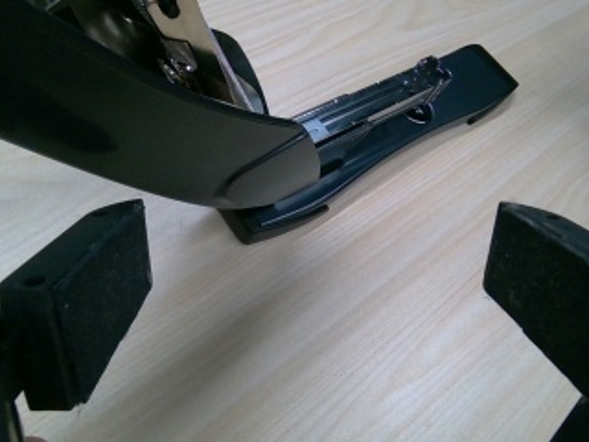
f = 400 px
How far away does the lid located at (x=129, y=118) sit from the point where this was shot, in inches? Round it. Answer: About 3 inches from the camera.
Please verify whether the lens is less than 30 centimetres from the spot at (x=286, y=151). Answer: yes
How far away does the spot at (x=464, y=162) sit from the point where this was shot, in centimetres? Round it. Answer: It's roughly 26 centimetres from the lens.
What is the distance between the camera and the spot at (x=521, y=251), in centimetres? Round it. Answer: Maybe 9 centimetres.
